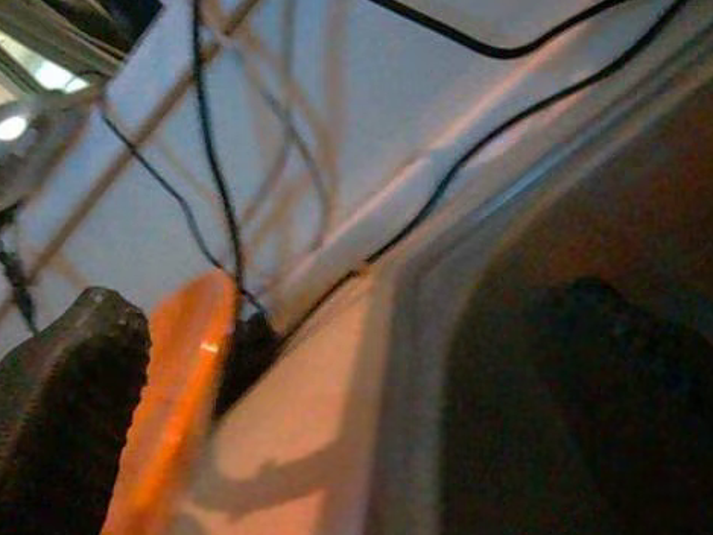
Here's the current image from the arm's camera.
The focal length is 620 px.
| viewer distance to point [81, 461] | 69 mm |
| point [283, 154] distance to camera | 451 mm |
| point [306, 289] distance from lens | 498 mm |
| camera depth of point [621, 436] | 84 mm |
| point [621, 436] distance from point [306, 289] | 422 mm |
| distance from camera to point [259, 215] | 474 mm |
